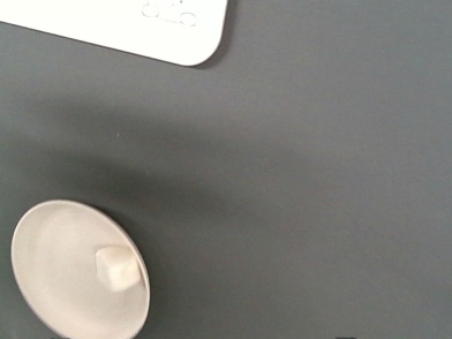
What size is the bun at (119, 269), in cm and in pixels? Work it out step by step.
Actual span ~ 6.0 cm
Opposite edges: (116, 245), (123, 291)
Apparent span = sqrt((123 - 116)**2 + (291 - 245)**2) = 47 px
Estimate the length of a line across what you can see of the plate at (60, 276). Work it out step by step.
Actual span ~ 19.9 cm
Opposite edges: (23, 216), (138, 331)
Apparent span = sqrt((138 - 23)**2 + (331 - 216)**2) = 163 px
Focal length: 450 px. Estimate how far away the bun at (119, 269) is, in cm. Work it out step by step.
Distance from the camera = focal length * actual span / apparent span = 450 * 6.0 / 47 = 57.4 cm
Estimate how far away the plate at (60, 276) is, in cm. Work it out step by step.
Distance from the camera = focal length * actual span / apparent span = 450 * 19.9 / 163 = 54.9 cm
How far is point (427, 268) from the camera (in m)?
0.43
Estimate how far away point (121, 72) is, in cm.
46.7
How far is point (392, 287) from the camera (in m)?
0.45
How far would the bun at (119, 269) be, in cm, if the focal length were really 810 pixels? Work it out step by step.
Distance from the camera = focal length * actual span / apparent span = 810 * 6.0 / 47 = 103.4 cm
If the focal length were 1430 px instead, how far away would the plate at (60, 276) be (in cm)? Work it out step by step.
Distance from the camera = focal length * actual span / apparent span = 1430 * 19.9 / 163 = 174.6 cm
